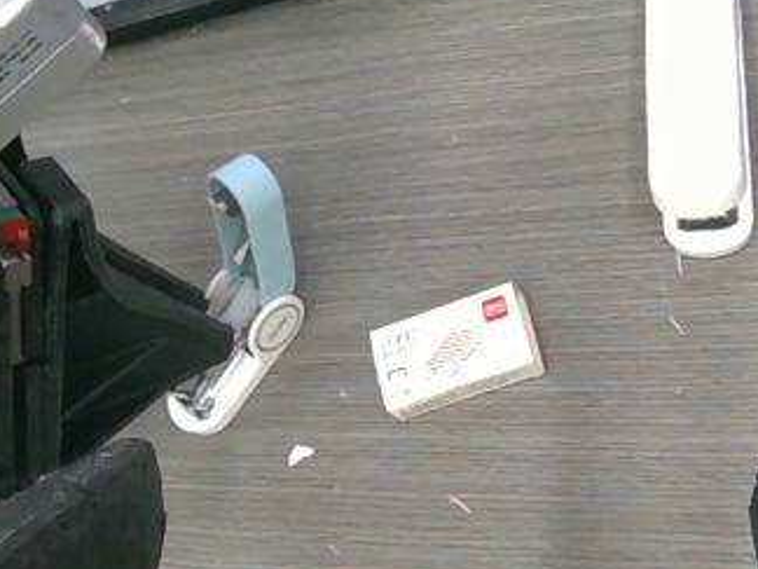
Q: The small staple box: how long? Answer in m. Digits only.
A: 0.055
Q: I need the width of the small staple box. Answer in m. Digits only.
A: 0.033
